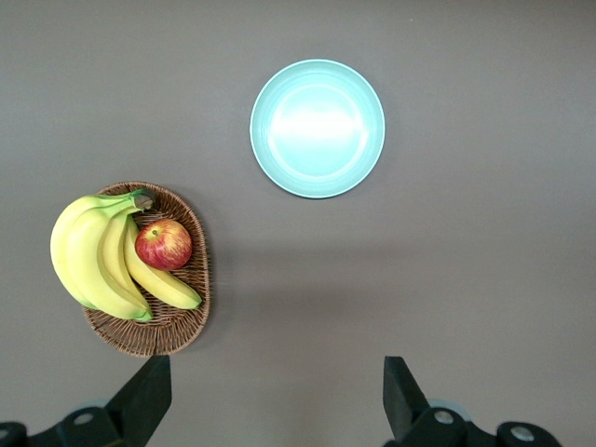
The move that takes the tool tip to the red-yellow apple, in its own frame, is 18.1 centimeters left, 1.1 centimeters up and 34.1 centimeters forward.
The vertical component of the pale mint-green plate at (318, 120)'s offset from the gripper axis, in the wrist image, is 18.9 centimeters up.
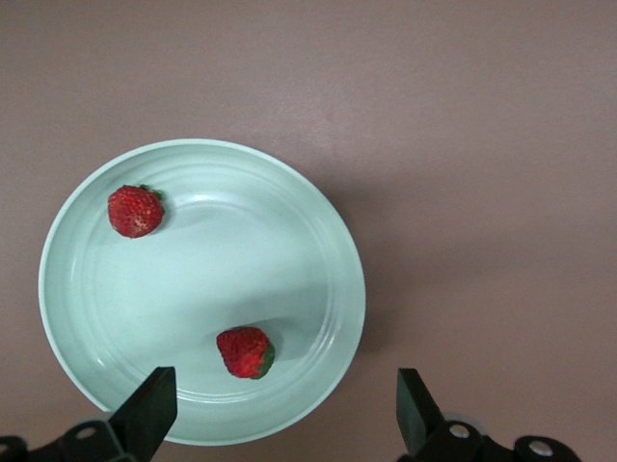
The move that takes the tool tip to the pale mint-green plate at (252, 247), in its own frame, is 2.8 centimeters left, 4.8 centimeters up and 7.8 centimeters forward.
